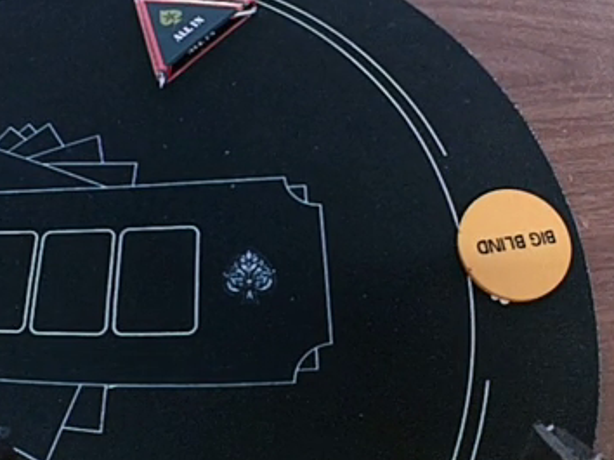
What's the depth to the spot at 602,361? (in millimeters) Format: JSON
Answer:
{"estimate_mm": 210}
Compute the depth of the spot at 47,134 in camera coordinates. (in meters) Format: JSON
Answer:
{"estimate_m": 0.257}
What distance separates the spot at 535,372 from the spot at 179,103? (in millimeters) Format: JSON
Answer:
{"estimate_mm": 192}
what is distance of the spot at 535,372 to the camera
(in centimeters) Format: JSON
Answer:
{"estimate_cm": 20.7}
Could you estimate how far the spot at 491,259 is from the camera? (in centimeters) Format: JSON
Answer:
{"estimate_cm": 22.4}
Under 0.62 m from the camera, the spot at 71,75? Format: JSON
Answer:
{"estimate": true}
